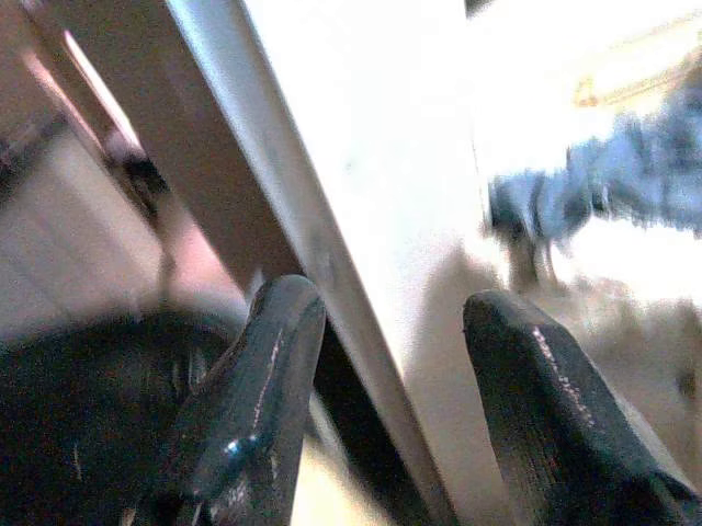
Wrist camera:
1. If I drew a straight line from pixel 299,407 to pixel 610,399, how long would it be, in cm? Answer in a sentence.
distance from pixel 299,407 to pixel 610,399 is roughly 4.7 cm
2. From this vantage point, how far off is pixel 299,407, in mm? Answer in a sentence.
In this image, the depth of pixel 299,407 is roughly 75 mm.
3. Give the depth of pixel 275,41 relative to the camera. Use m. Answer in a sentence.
Measured from the camera, pixel 275,41 is 0.292 m away.
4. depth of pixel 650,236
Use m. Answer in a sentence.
From the viewpoint of this photo, pixel 650,236 is 0.391 m away.
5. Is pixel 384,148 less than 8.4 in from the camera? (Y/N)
N.
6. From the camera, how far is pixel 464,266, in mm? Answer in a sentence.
In camera coordinates, pixel 464,266 has a depth of 450 mm.
